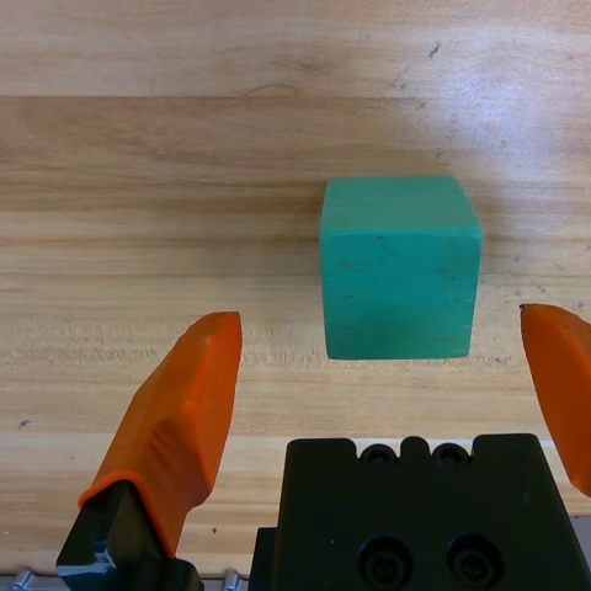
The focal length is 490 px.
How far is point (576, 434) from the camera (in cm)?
10.6
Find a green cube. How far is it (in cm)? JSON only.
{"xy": [400, 239], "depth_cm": 11.7}
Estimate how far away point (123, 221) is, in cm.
15.9
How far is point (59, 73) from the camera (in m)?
0.14
